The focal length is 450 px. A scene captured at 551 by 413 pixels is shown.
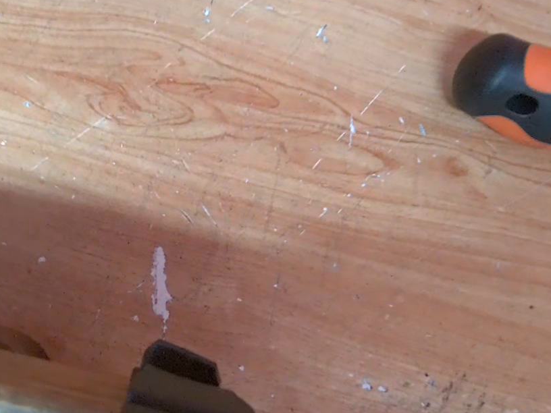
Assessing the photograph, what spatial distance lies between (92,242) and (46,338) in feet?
0.136

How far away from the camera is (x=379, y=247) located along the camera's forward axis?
20.9 centimetres

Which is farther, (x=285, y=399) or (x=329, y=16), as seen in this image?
(x=329, y=16)

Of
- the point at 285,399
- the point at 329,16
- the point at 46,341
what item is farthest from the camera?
the point at 329,16

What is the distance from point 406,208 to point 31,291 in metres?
0.162

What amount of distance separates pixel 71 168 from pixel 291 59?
0.108 metres

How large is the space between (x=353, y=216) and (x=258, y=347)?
67 millimetres

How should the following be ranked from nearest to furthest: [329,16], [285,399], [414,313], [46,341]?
[46,341], [285,399], [414,313], [329,16]

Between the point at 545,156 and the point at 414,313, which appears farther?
the point at 545,156

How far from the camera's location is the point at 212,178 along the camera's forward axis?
19.7cm

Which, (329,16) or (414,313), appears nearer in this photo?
(414,313)

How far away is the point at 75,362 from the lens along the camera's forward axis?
16.4 centimetres

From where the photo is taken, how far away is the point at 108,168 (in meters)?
0.186

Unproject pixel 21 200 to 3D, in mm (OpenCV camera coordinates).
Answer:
(-106, -4, 173)

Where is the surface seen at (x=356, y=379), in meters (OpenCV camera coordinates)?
(0.031, 0.066, 0.193)

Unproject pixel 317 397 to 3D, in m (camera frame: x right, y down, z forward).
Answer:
(0.016, 0.073, 0.187)

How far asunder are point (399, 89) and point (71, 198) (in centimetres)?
15.1

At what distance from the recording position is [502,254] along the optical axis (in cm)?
22.2

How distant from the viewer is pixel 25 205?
0.173 m

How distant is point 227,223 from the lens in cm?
19.4

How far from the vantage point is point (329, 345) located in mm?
193

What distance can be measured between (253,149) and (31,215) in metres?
0.099

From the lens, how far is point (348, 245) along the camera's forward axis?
0.674 ft
